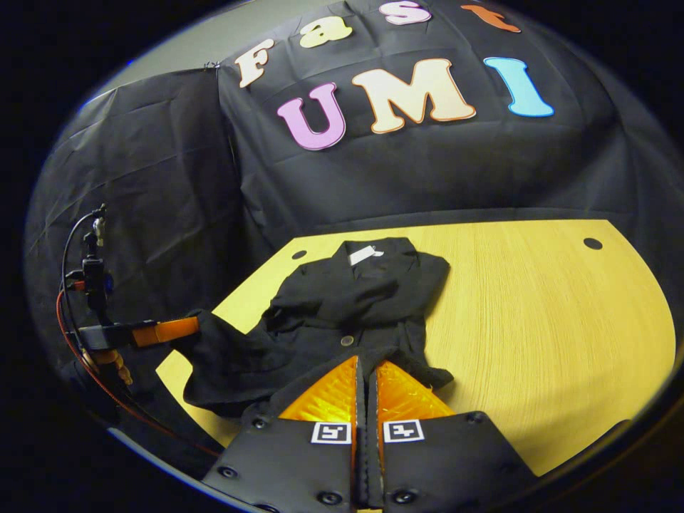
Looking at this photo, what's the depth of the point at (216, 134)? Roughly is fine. ~88 cm
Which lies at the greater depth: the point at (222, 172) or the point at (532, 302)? The point at (222, 172)
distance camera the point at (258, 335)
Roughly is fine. ~43 cm
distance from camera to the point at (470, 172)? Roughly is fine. ~65 cm
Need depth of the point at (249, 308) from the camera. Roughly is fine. ~56 cm
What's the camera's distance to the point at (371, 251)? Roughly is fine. ~63 cm
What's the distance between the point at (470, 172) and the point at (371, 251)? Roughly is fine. ~46 cm
